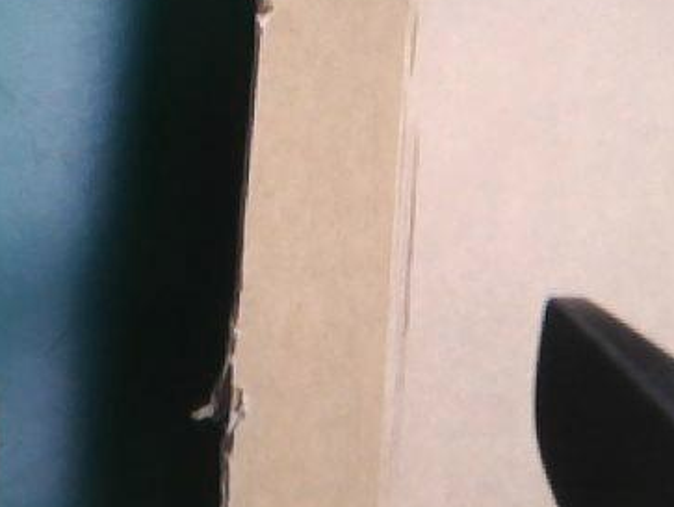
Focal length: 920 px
Query: Hey, which is nearer the camera, point (x=535, y=214) or the point at (x=316, y=106)?
Result: point at (x=316, y=106)
Query: Say how much deeper point (x=600, y=32) sits than point (x=329, y=389). In meters, please. Round it. Number only.
Result: 0.08
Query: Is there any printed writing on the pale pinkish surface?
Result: No, no writing can be seen on it.
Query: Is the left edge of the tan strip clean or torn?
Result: It is torn and ragged in places, most clearly near the bottom.
Query: Please identify which of point (x=311, y=426) and point (x=483, y=348) is nearest the camera.
Result: point (x=311, y=426)
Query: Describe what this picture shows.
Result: A close-up shows a tan, cardboard-like strip beside a pale pinkish surface, with a dark shadowy band and a blurry blue area to the left and a black gripper finger at the lower right.
